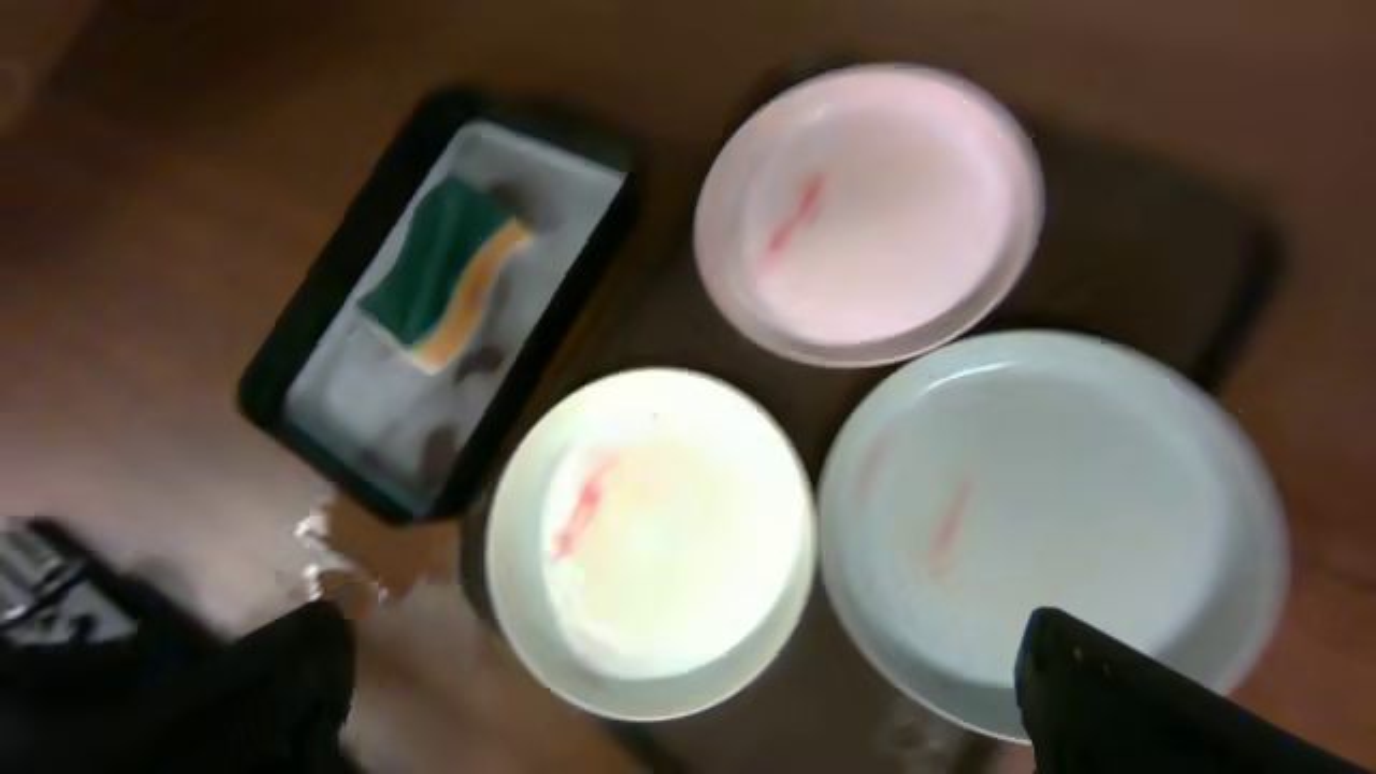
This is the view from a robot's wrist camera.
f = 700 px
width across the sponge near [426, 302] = 7cm
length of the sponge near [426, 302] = 12cm
